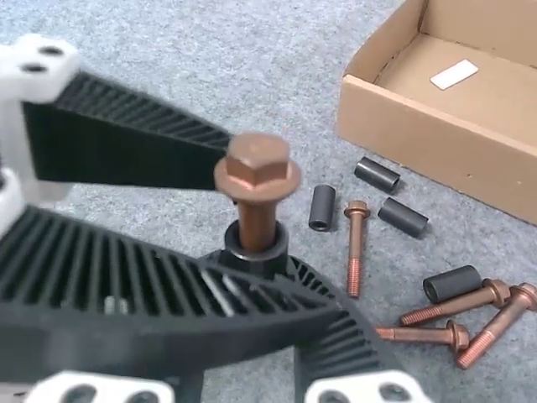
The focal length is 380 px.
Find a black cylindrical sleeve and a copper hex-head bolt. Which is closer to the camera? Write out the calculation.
Black cylindrical sleeve: at (256, 264), depth ≈ 10.4 cm
Copper hex-head bolt: at (253, 180), depth ≈ 8.2 cm
Compare the depths: 8.2 < 10.4
Answer: copper hex-head bolt
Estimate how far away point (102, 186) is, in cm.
33.4
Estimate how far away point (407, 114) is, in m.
0.28
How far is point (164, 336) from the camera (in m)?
0.06
